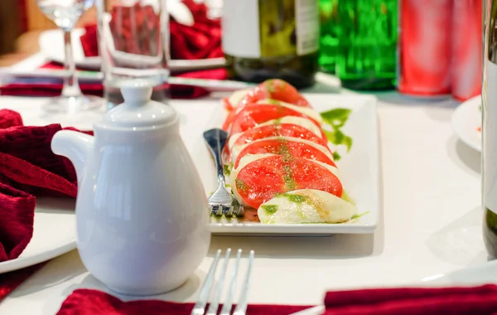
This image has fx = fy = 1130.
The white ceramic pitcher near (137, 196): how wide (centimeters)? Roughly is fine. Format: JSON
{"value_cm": 8}
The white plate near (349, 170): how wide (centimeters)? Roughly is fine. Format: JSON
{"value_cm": 14}
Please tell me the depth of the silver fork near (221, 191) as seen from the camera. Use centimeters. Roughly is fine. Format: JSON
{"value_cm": 82}
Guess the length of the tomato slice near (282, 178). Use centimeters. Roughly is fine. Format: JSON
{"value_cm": 7}
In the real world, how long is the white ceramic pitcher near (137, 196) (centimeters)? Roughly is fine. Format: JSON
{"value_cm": 13}
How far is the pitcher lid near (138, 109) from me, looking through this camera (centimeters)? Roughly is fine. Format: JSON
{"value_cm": 69}
